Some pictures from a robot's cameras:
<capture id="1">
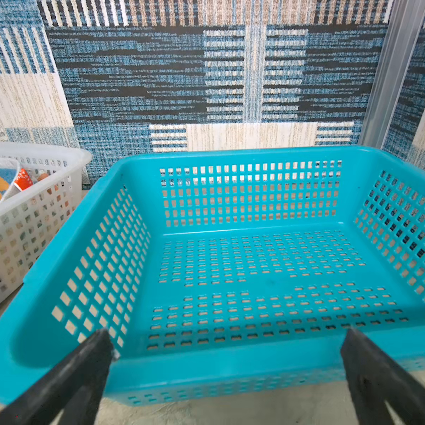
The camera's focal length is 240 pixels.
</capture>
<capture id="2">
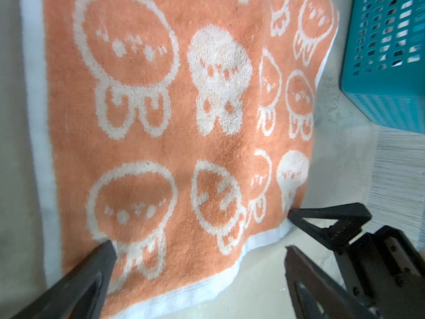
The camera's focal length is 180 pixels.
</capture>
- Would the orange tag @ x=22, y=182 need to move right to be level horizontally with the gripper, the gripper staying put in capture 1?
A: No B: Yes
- B
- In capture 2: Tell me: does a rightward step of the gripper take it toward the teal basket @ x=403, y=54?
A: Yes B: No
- A
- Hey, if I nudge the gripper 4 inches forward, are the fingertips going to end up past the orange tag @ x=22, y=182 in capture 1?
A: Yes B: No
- B
